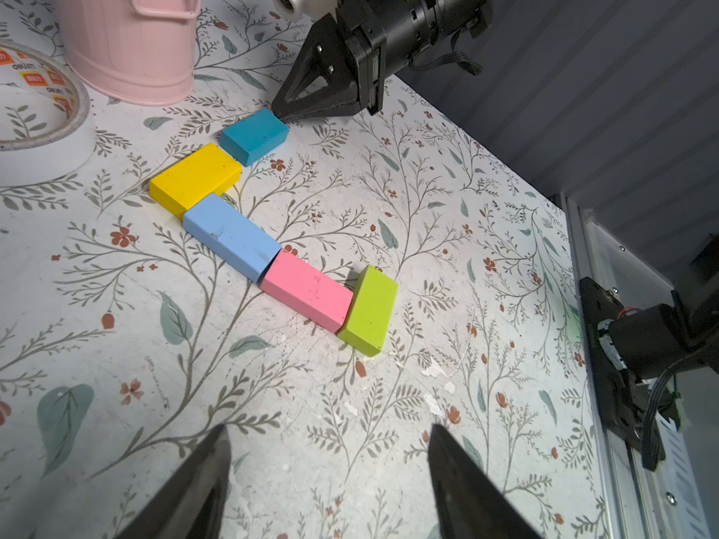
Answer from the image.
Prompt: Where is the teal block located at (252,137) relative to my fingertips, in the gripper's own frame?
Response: Left: 64 millimetres, up: 66 millimetres, forward: 213 millimetres.

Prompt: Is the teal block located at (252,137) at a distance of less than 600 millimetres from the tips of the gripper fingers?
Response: Yes.

